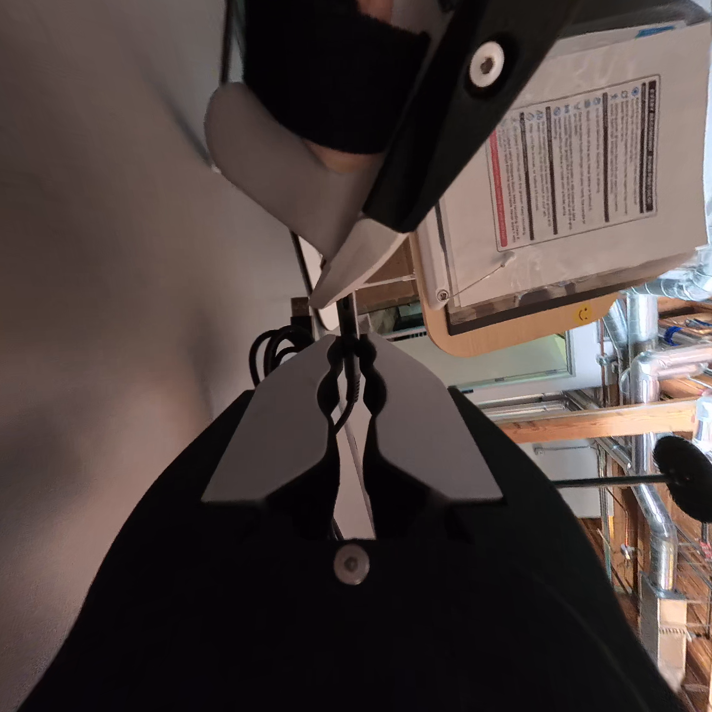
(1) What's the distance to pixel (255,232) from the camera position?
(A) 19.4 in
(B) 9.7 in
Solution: B
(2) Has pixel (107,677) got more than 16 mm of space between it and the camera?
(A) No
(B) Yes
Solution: B
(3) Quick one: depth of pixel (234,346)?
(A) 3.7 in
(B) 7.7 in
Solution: B
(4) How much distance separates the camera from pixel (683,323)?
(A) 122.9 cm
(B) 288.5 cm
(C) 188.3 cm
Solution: B
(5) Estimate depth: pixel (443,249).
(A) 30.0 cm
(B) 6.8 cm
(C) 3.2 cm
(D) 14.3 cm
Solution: A
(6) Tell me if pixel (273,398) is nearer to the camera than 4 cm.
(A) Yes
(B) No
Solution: B
